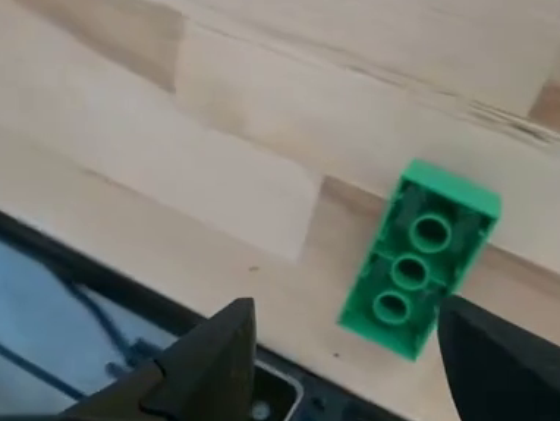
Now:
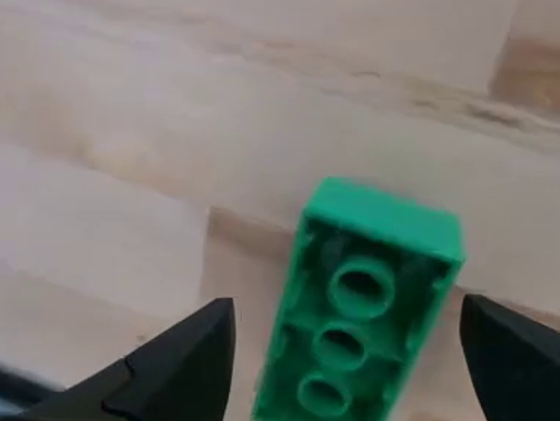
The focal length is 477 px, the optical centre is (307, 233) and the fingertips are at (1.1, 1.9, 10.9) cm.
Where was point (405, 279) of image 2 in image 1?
[458, 229]
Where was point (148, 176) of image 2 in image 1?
[284, 147]
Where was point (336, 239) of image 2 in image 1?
[419, 197]
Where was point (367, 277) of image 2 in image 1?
[436, 224]
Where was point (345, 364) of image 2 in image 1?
[411, 285]
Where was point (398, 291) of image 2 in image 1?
[452, 236]
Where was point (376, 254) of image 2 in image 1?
[442, 210]
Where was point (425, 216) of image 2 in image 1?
[477, 189]
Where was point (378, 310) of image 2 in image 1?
[440, 247]
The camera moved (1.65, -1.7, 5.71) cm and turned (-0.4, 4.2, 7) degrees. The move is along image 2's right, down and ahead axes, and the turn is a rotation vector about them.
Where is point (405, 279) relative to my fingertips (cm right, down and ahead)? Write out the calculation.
Same point in image 1: (458, 229)
Lens distortion: small
Corrected for the turn = (458, 229) rotated by (0.4, -4.2, -7) degrees = (419, 210)
Shift in y = 210 − 279 = -69 px
Pixels from centre = 210 − 233 = -23 px
Depth = (focal length × move down − pixels from centre × move ahead) ÷ shift = (477 × (-1.7) − (-23) × 5.71) ÷ (-69) = (-810.9 − (-131.33)) ÷ (-69) = -679.57 ÷ (-69) = 9.8 cm
Right of the camera = (x − centre x) × depth ÷ focal length = (405 − 307) × 9.8 ÷ 477 = 2.0 cm
Down from the camera = (y − centre y) × depth ÷ focal length = (279 − 233) × 9.8 ÷ 477 = 0.9 cm
From the fingertips = (right, down, depth) − fingertips = (2.0, 0.9, 9.8) − (1.1, 1.9, 10.9) = (0.9, -1.0, -1.1) cm
Would the fingertips close on that exact spot? maybe
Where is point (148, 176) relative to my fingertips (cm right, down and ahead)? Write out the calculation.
Same point in image 1: (284, 147)
Lens distortion: small
Corrected for the turn = (284, 147) rotated by (0.4, -4.2, -7) degrees = (238, 149)
Shift in x = 238 − 148 = 90 px
Pixels from centre = 238 − 307 = -69 px
Depth = (focal length × move right − pixels from centre × move ahead) ÷ shift = (477 × 1.65 − (-69) × 5.71) ÷ 90 = (787.05 − (-393.99)) ÷ 90 = 1181.04 ÷ 90 = 13.1 cm
Right of the camera = (x − centre x) × depth ÷ focal length = (148 − 307) × 13.1 ÷ 477 = -4.4 cm
Down from the camera = (y − centre y) × depth ÷ focal length = (176 − 233) × 13.1 ÷ 477 = -1.6 cm
From the fingertips = (right, down, depth) − fingertips = (-4.4, -1.6, 13.1) − (1.1, 1.9, 10.9) = (-5.5, -3.5, 2.2) cm
Would the fingertips close on that exact spot? no
